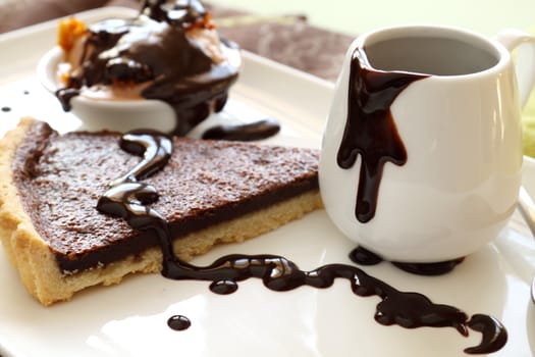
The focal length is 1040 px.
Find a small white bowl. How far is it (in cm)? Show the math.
Location: (108, 107)
Endpoints: (37, 73), (171, 131)
Apparent size = sqrt((171 - 37)^2 + (131 - 73)^2) = 146 px
Physical size: about 5.5 cm
Depth = focal length * physical size / apparent size = 1040 * 5.5 / 146 = 39.2 cm
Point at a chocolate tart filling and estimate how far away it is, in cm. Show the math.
Location: (180, 190)
Endpoints: (21, 199), (315, 174)
Apparent size = sqrt((315 - 21)^2 + (199 - 174)^2) = 295 px
Physical size: about 9.9 cm
Depth = focal length * physical size / apparent size = 1040 * 9.9 / 295 = 34.9 cm
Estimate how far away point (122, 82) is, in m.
0.386
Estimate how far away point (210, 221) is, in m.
0.337
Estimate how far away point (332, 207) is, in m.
0.327
